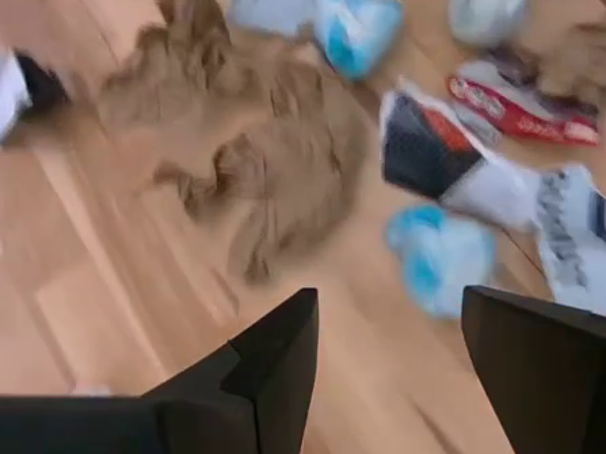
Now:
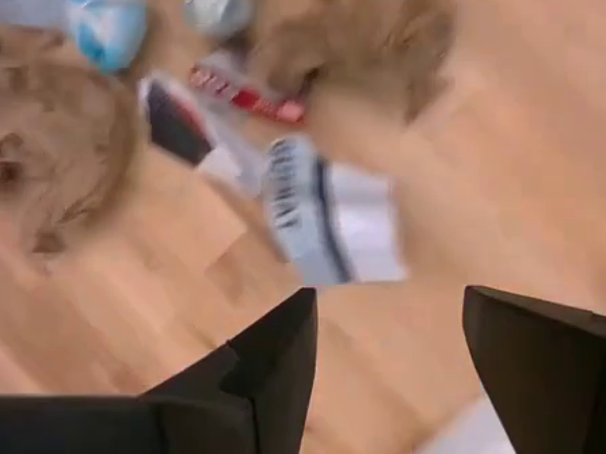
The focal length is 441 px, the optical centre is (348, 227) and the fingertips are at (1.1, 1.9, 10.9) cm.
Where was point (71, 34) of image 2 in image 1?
[314, 36]
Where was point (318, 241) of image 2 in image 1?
out of view
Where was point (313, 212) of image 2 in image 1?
out of view
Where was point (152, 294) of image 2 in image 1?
[359, 345]
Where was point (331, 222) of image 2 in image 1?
out of view
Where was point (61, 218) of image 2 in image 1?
[278, 241]
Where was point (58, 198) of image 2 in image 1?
[278, 217]
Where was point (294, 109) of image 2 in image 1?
[588, 129]
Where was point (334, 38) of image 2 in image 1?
out of view
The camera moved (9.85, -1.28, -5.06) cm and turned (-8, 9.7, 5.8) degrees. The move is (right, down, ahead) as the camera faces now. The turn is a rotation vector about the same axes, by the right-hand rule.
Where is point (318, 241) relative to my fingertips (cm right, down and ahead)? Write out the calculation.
Same point in image 1: out of view, so can't triangulate
Depth ≈ 25.2 cm
Right of the camera = (x − centre x) × depth / focal length = (318 − 348) × 25.2 / 441 = -1.7 cm
Down from the camera = (y − centre y) × depth / focal length = (241 − 227) × 25.2 / 441 = 0.8 cm
From the fingertips = (right, down, depth) − fingertips = (-1.7, 0.8, 25.2) − (1.1, 1.9, 10.9) = (-2.8, -1.1, 14.3) cm
Would closing now pinch that exact spot? no
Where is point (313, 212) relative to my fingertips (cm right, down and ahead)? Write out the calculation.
Same point in image 1: out of view, so can't triangulate
Depth ≈ 25.2 cm
Right of the camera = (x − centre x) × depth / focal length = (313 − 348) × 25.2 / 441 = -2.0 cm
Down from the camera = (y − centre y) × depth / focal length = (212 − 227) × 25.2 / 441 = -0.9 cm
From the fingertips = (right, down, depth) − fingertips = (-2.0, -0.9, 25.2) − (1.1, 1.9, 10.9) = (-3.1, -2.8, 14.3) cm
Would closing now pinch that exact spot? no
